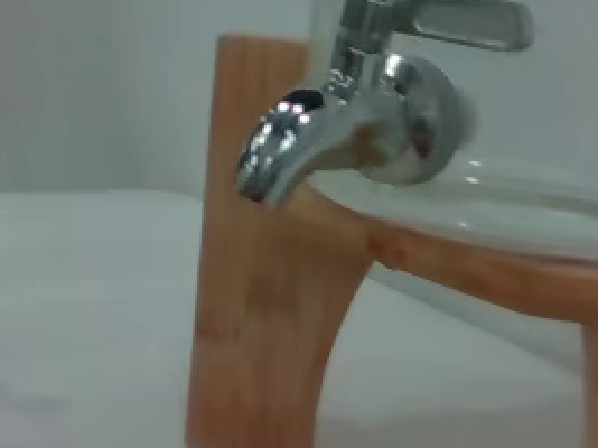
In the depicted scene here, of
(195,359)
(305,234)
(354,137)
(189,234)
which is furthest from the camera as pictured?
(189,234)

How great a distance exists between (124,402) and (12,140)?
583 millimetres

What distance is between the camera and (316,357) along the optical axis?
0.45 m

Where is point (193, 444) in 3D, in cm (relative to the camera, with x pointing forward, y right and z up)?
(47.2, -3.7, -7.7)

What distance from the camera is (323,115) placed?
33.5 cm

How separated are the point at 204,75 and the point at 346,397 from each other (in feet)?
1.14

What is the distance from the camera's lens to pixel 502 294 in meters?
0.34

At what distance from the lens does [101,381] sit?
53.6 cm

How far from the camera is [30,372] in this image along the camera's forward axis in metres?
0.54

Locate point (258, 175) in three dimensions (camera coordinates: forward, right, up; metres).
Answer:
(0.325, -0.010, 0.012)

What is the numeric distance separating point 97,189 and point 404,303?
327 millimetres

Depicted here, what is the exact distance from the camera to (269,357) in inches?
17.67

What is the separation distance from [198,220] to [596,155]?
0.51 metres

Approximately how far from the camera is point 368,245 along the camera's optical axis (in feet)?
1.24

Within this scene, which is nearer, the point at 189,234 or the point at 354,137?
the point at 354,137

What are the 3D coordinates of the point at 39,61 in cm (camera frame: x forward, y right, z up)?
(101.6, -19.5, 12.2)

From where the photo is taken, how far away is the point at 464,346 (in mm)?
639

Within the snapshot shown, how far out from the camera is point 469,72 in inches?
13.57

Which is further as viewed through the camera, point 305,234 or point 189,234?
point 189,234

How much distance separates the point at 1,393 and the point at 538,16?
27.2 cm

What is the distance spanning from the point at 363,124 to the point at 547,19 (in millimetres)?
52

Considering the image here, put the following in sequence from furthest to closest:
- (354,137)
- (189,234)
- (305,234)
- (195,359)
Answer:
(189,234)
(195,359)
(305,234)
(354,137)
